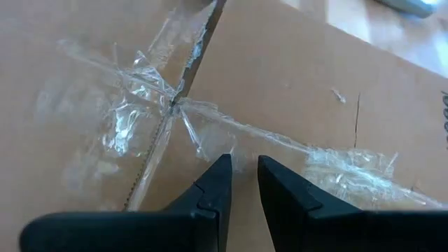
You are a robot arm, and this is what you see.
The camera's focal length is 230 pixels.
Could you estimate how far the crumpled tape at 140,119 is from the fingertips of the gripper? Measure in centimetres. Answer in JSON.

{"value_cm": 6.0}

